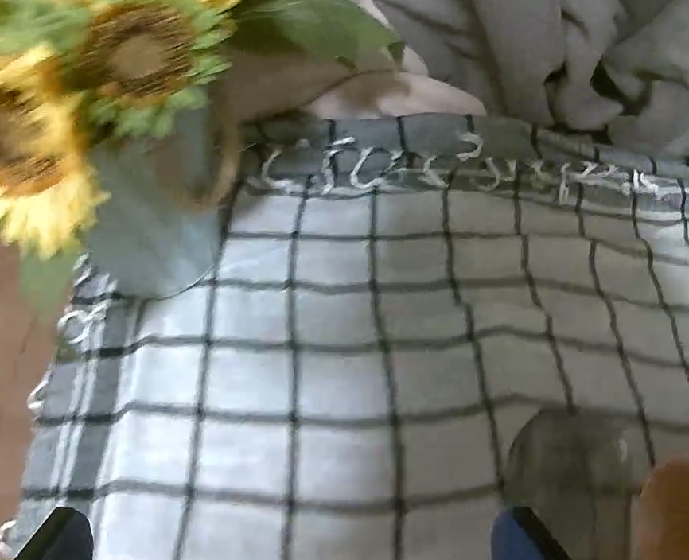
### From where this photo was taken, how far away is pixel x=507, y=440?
273 mm

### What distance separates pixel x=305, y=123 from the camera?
419 mm

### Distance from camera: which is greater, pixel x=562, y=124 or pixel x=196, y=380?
pixel x=562, y=124

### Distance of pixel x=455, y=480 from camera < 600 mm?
yes

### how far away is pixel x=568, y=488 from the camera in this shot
248 mm

